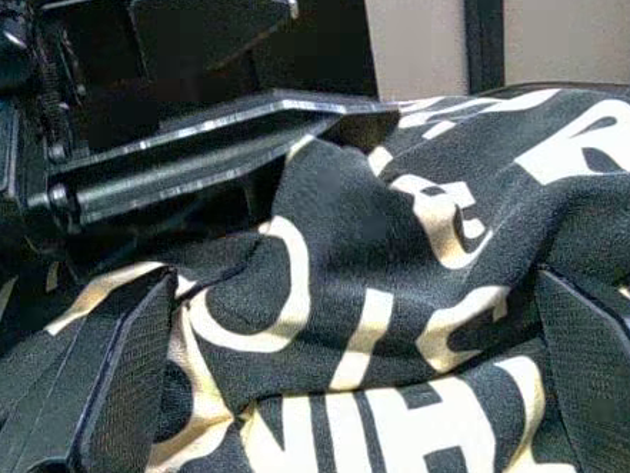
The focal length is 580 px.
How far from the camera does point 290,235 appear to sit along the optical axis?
111mm

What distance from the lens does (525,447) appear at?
0.10 meters

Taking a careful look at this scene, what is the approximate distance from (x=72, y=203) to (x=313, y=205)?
47 millimetres

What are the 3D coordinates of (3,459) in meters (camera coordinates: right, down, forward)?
(-0.036, 0.026, 0.067)

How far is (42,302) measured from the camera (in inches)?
4.51

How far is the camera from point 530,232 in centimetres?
11.0

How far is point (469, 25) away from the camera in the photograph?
0.81 metres

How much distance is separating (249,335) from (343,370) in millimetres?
19

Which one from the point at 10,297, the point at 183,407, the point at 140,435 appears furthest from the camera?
the point at 10,297

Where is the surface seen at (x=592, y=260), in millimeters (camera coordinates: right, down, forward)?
(48, 4, 104)

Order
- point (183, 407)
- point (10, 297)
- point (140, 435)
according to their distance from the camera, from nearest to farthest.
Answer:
point (140, 435)
point (183, 407)
point (10, 297)

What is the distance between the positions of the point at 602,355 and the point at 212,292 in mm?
67

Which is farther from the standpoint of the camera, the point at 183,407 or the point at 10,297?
the point at 10,297

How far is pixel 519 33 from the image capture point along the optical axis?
0.83m

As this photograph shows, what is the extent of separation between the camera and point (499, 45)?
0.83m

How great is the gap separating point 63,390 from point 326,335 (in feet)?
0.16

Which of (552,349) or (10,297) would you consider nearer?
(552,349)

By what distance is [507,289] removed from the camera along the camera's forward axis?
109 millimetres

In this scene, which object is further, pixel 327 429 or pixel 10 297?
pixel 10 297

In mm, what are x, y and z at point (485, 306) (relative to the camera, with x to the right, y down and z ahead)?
(31, 13, 108)

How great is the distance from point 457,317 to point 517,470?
0.03 metres

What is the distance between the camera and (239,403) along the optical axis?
0.11 metres
